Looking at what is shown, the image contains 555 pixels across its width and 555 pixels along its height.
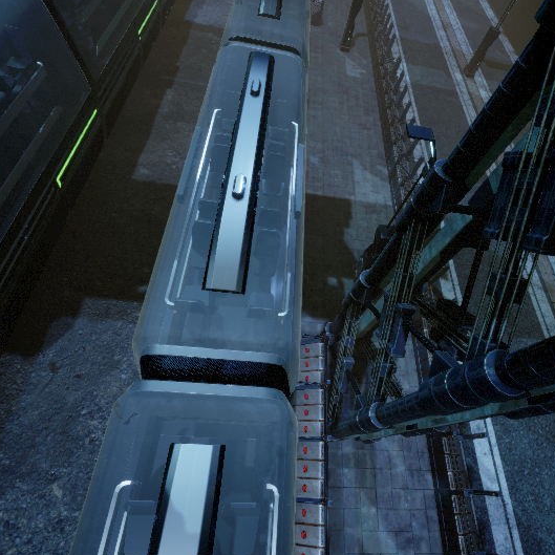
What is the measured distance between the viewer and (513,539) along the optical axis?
8069 mm

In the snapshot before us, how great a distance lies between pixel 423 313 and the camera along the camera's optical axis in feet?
20.5

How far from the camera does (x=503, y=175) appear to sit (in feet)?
10.1

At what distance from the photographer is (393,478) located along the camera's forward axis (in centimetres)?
844

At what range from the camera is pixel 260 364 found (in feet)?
15.6

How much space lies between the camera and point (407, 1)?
22641mm

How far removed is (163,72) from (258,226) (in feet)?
46.7

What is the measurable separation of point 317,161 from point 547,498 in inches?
512

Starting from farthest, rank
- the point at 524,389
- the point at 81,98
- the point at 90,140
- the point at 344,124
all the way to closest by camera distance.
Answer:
the point at 344,124, the point at 90,140, the point at 81,98, the point at 524,389

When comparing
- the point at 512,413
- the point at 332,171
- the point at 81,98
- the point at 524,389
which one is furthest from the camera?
the point at 332,171

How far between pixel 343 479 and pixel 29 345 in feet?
30.6

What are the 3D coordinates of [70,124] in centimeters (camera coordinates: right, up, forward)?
(-594, 446, 1004)

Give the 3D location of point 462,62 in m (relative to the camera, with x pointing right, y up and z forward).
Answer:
(11.36, 13.21, 19.39)

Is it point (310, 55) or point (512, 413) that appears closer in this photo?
point (512, 413)

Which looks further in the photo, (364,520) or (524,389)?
(364,520)

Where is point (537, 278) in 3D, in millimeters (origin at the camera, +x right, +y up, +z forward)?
(9922, -34, 12093)

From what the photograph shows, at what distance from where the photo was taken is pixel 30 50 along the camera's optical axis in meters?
8.88

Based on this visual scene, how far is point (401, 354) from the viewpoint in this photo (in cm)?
517

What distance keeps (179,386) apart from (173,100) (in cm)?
1558

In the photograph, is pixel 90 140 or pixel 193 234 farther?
pixel 90 140

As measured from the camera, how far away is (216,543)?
499 cm

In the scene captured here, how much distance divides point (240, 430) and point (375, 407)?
3115 mm

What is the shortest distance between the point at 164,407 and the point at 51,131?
9467 millimetres
